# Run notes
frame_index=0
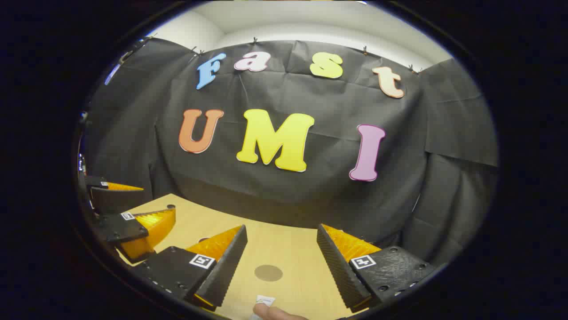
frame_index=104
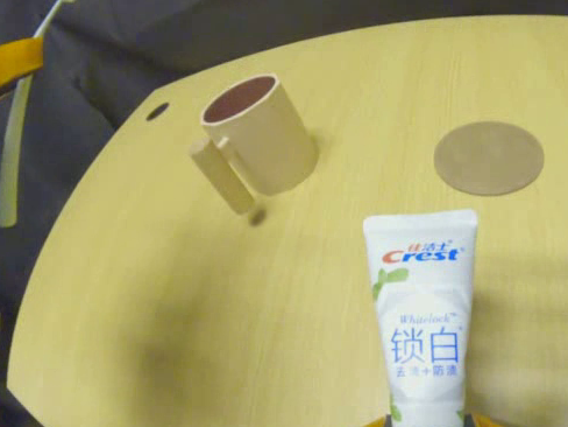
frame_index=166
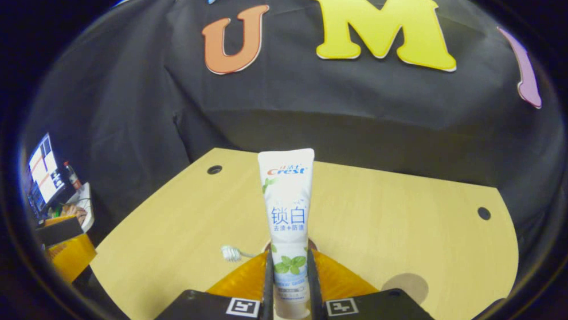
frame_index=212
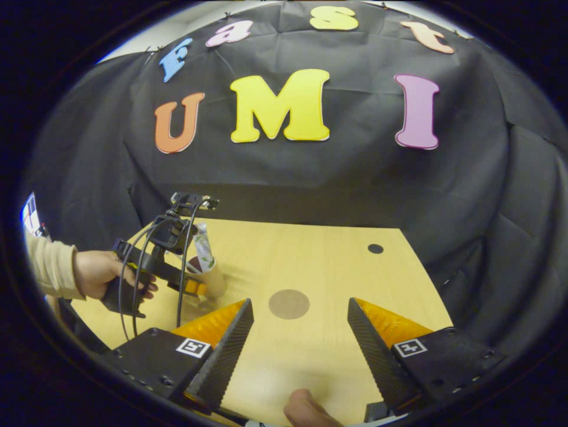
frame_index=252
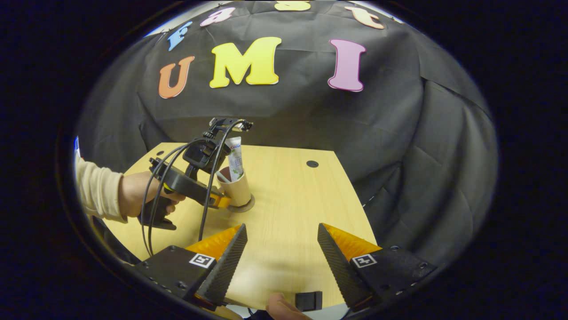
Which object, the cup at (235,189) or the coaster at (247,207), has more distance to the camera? the coaster
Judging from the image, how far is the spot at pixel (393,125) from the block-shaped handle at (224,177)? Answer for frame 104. Best guess: 16.4 cm.
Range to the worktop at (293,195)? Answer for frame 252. Roughly 42.3 cm.
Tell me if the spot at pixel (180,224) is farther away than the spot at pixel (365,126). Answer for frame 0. No.
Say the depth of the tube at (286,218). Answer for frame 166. I'd say 11.5 cm.
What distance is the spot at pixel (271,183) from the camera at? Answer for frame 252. About 46.9 cm from the camera.
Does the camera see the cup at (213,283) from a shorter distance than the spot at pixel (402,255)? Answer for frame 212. Yes.
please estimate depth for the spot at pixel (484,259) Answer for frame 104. Maybe 20.4 cm.
